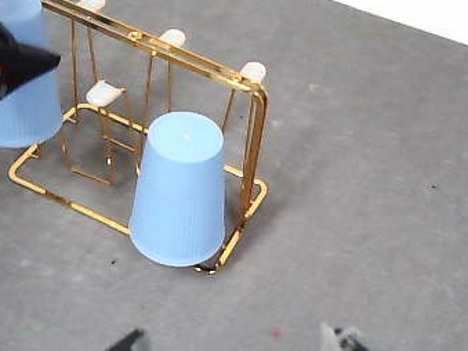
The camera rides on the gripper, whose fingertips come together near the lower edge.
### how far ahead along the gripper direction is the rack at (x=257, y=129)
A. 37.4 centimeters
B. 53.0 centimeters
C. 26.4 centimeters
A

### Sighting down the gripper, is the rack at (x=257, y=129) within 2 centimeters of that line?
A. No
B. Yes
A

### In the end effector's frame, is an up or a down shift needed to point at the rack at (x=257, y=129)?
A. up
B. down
B

